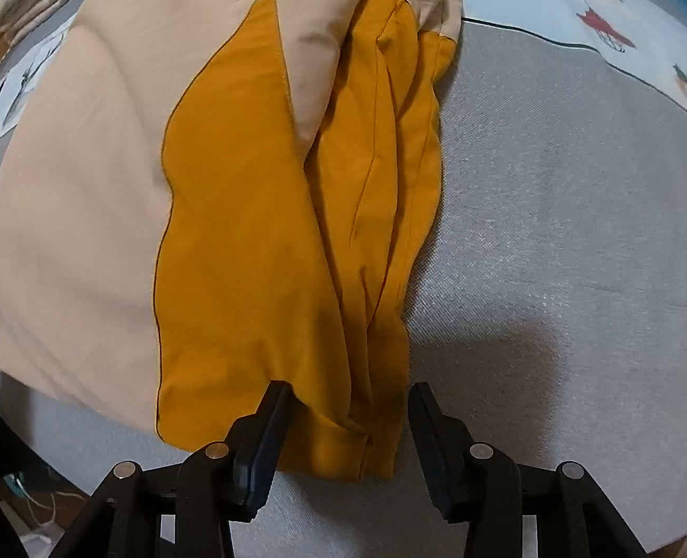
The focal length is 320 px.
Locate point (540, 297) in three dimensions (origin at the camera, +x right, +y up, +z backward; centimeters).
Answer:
(9.0, -0.7, -12.9)

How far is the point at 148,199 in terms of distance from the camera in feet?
0.43

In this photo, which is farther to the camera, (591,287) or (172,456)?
(172,456)

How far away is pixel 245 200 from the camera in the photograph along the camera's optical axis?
112 mm

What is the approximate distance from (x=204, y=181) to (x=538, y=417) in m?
0.18

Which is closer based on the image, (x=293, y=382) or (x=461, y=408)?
(x=293, y=382)

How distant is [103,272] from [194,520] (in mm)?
133

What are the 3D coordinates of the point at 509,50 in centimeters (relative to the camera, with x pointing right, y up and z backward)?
(10.6, 15.2, -15.1)

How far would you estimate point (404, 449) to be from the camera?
13.0 cm

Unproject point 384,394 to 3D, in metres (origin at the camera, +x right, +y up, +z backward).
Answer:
(0.016, -0.044, -0.119)

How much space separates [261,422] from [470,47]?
0.745ft

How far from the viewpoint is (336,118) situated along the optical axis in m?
0.13

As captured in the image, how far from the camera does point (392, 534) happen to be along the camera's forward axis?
12.3 centimetres

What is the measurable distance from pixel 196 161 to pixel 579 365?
0.19 meters

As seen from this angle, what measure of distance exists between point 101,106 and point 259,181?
0.16 metres

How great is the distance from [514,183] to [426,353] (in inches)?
3.68

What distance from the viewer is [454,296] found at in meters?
0.14

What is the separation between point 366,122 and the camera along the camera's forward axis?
12.4 cm

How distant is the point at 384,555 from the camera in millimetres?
122

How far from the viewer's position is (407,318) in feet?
0.45
